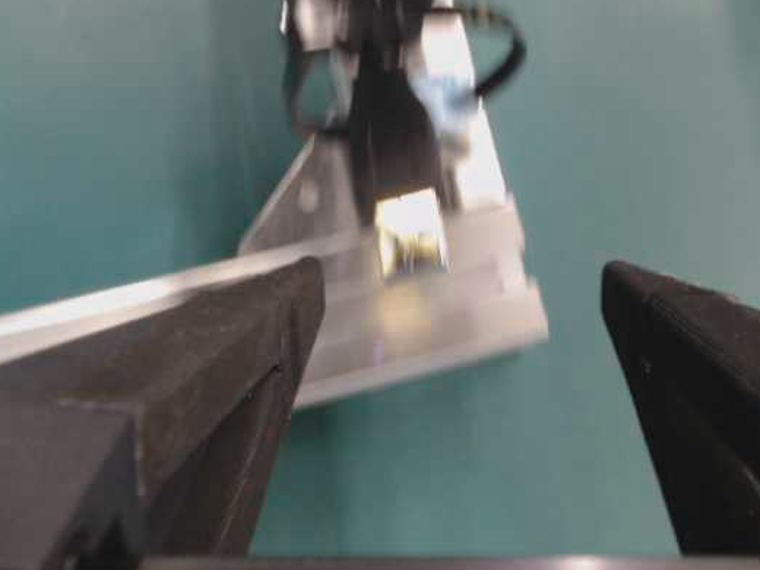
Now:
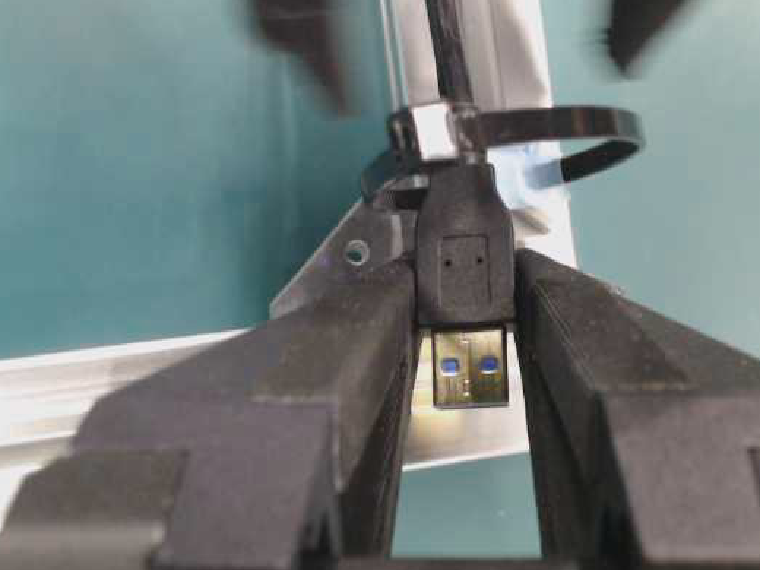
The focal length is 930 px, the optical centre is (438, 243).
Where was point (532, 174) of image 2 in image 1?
[452, 103]
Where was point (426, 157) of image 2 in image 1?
[311, 48]
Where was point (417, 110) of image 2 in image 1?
[299, 12]
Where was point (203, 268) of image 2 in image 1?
[183, 238]
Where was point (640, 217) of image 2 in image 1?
[569, 145]
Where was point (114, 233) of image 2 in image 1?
[101, 218]
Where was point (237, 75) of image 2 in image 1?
[193, 69]
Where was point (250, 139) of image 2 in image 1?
[211, 123]
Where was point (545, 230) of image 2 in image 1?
[469, 151]
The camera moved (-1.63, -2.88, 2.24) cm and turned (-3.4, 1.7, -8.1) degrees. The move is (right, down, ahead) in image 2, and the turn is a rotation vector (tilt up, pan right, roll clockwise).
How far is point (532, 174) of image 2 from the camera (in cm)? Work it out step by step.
Match in image 1: (452, 103)
Lens distortion: small
With the camera's turn undone = (452, 103) rotated by (3.4, -1.7, 8.1) degrees = (448, 48)
Disparity in y = 48 - 174 = -126 px
Pixels from centre = 48 - 243 = -195 px
Depth = (focal length × move down - pixels from centre × move ahead) / disparity = (930 × (-2.88) - (-195) × 2.24) / (-126) = (-2678.4 - (-436.8)) / (-126) = -2241.6 / (-126) = 17.8 cm
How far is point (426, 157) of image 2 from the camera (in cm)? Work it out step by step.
Match in image 1: (311, 48)
Lens distortion: small
With the camera's turn undone = (311, 48) rotated by (3.4, -1.7, 8.1) degrees = (314, -30)
Disparity in y = -30 - 157 = -187 px
Pixels from centre = -30 - 243 = -273 px
Depth = (focal length × move down - pixels from centre × move ahead) / disparity = (930 × (-2.88) - (-273) × 2.24) / (-187) = (-2678.4 - (-611.52)) / (-187) = -2066.88 / (-187) = 11.1 cm
